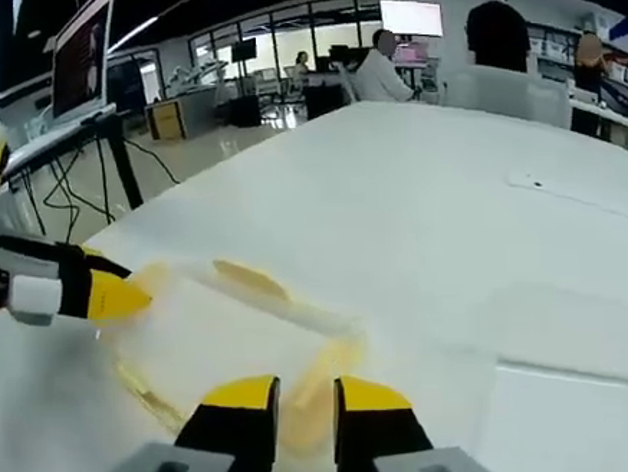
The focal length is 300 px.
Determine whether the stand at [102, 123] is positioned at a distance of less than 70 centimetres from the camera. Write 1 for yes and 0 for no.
1
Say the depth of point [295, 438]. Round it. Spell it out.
twelve centimetres
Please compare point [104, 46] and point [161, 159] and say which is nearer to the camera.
point [104, 46]
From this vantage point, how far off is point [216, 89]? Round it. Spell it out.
four hundred five centimetres
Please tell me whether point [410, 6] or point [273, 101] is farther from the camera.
point [273, 101]
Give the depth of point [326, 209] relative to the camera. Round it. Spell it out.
thirty-two centimetres
